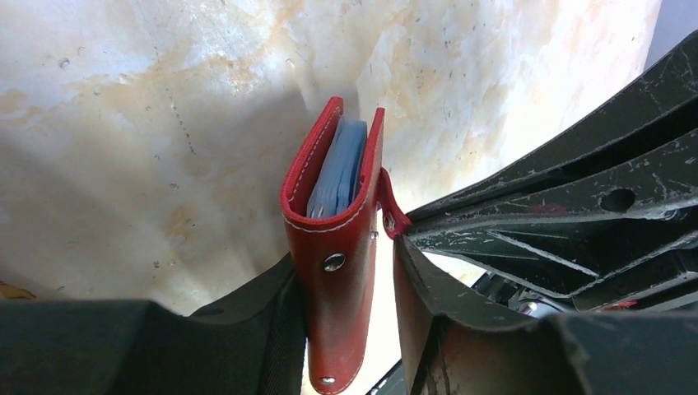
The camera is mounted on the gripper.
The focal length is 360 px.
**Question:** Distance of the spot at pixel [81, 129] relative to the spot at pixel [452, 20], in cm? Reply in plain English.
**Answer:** 17.4 cm or so.

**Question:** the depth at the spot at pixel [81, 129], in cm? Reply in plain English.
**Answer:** I'd say 10.5 cm.

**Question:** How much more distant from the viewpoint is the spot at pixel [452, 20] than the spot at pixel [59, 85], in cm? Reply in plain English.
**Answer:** Around 9.0 cm deeper.

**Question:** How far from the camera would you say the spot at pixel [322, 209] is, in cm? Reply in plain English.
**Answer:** That's 10.1 cm.

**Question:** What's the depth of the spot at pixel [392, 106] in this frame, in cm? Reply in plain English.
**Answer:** Around 18.3 cm.

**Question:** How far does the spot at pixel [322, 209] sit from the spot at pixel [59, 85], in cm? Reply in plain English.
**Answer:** Around 8.1 cm.

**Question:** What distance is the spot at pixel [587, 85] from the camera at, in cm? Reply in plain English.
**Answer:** It's 33.5 cm away.

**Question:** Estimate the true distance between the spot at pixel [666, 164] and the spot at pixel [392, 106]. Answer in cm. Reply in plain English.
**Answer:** Roughly 11.3 cm.

